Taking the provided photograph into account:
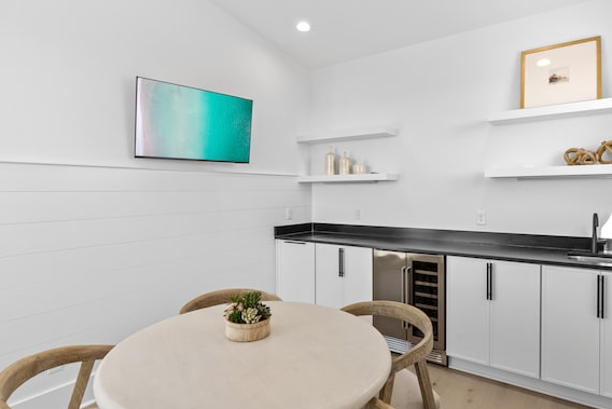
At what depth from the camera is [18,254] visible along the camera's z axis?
84.2 inches

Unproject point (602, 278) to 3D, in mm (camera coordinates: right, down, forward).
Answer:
(1761, 441, 2211)

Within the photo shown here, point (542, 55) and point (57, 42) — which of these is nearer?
point (57, 42)

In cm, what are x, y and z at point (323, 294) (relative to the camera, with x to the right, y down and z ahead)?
(16, 81, 347)

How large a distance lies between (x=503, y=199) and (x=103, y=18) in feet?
10.4

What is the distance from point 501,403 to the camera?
2433 millimetres

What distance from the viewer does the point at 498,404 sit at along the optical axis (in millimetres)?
2420

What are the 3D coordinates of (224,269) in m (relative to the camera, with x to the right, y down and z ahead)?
(-0.69, 0.55, 3.27)

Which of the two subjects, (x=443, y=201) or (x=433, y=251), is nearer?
(x=433, y=251)

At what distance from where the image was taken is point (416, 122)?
3.52 metres

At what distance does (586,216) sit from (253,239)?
2665 mm

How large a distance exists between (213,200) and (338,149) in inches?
58.7

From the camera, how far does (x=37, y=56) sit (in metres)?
2.20

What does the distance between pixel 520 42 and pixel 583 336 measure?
7.19 ft

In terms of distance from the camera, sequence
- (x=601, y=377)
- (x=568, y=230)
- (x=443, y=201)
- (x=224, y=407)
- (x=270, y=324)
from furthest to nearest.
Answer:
(x=443, y=201)
(x=568, y=230)
(x=601, y=377)
(x=270, y=324)
(x=224, y=407)

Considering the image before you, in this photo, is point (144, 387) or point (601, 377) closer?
point (144, 387)

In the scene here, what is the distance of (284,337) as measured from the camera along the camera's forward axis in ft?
4.98

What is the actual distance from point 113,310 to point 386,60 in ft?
10.3

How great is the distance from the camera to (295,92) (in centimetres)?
405

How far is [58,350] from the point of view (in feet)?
5.02

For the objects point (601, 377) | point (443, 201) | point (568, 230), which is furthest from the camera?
point (443, 201)

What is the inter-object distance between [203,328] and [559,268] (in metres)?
2.16

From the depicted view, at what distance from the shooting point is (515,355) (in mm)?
2544
